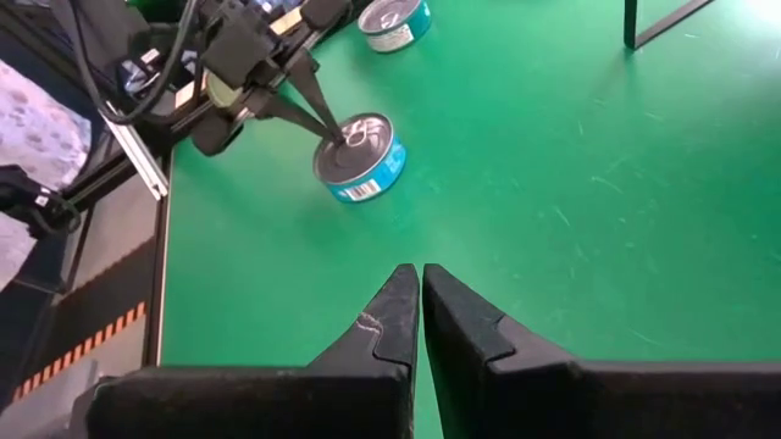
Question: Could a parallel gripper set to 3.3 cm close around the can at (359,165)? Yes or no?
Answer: no

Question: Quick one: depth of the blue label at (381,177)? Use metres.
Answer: 0.353 m

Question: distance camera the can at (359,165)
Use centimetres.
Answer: 35.2 cm

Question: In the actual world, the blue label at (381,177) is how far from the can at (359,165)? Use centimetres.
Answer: 2.2 cm

